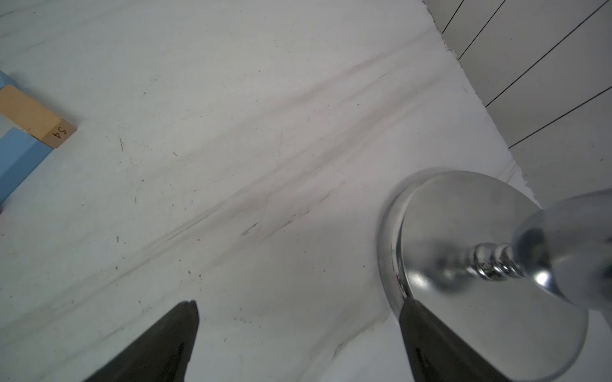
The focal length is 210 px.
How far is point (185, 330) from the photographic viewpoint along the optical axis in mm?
89

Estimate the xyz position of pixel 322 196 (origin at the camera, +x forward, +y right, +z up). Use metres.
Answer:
(0.197, 0.020, -0.005)

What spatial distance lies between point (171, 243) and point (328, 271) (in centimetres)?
13.1

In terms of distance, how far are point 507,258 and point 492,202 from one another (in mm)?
62

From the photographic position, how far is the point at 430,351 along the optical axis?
3.05 inches

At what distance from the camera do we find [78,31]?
25.2cm

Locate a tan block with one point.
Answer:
(32,113)

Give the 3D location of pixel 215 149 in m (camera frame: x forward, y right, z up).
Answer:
(0.208, -0.082, 0.037)

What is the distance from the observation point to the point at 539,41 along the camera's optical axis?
0.232m

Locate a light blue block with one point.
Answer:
(19, 155)

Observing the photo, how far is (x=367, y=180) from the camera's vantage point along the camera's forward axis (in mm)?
205

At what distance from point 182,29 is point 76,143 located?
169 mm

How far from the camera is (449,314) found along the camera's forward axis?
0.512 ft

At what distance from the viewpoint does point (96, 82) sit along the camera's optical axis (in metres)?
0.228

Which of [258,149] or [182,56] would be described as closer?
[258,149]

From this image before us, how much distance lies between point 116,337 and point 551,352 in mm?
299

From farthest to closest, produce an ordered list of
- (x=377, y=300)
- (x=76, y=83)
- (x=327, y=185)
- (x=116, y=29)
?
(x=116, y=29), (x=76, y=83), (x=327, y=185), (x=377, y=300)

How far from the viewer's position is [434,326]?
7.6 centimetres

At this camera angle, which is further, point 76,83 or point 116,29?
point 116,29
